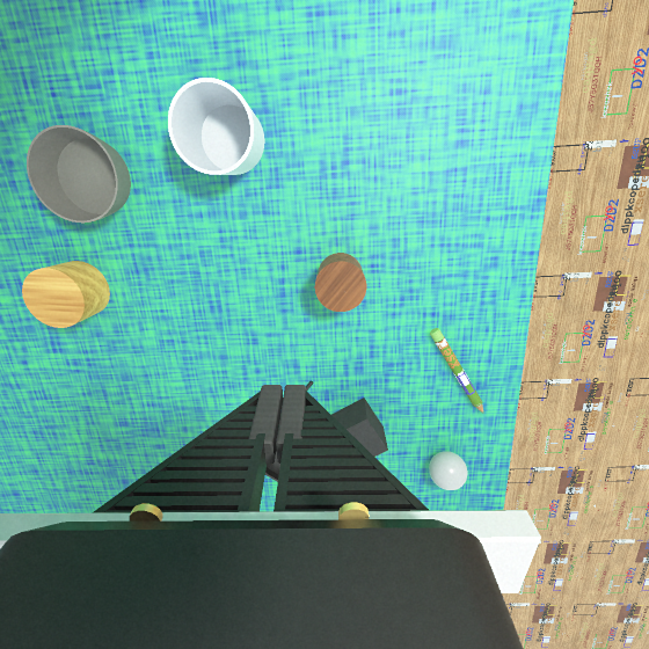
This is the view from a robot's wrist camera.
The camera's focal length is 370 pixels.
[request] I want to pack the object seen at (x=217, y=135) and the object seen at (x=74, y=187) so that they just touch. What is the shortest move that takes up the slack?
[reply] 6.1 cm
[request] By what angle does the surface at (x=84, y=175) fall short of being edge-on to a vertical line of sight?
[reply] 90°
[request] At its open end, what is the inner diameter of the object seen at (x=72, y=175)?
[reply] 6.9 cm
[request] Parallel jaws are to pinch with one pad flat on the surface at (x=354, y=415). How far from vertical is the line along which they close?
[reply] 90°
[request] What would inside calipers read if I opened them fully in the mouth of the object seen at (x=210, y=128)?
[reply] 5.5 cm
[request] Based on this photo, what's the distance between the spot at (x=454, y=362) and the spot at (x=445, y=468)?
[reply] 11.0 cm
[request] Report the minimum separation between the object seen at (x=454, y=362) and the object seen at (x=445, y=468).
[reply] 5.1 cm
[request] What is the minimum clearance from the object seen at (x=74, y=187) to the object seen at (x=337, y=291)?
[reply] 17.3 cm
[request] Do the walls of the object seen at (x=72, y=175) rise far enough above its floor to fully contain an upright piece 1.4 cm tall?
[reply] Yep
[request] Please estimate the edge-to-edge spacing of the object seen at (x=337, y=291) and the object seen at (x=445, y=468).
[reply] 19.3 cm
